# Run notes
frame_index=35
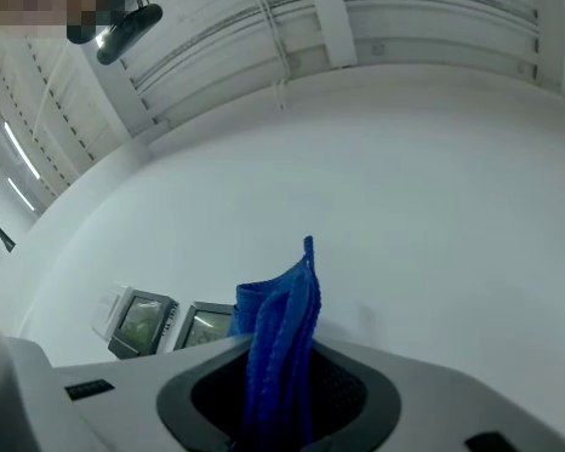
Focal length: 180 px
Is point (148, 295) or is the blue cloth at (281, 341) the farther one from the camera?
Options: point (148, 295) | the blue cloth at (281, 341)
point (148, 295)
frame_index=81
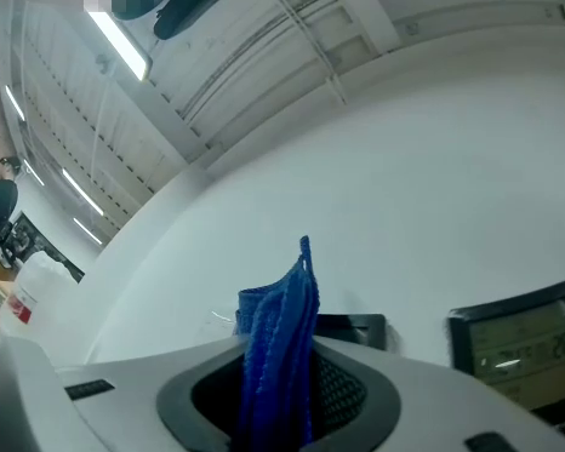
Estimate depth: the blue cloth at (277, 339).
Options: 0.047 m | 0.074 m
0.074 m
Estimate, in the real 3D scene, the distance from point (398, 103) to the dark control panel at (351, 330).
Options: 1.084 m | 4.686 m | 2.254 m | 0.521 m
0.521 m
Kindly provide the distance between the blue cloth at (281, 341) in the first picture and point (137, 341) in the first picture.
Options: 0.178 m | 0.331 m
0.178 m
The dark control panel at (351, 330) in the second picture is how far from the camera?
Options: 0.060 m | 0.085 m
0.085 m
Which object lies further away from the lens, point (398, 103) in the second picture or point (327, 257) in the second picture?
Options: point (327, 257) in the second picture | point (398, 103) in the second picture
point (398, 103) in the second picture
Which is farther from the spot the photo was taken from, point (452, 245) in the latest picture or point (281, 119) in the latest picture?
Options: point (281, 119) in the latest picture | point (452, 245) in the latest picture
point (281, 119) in the latest picture
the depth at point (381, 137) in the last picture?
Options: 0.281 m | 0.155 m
0.281 m
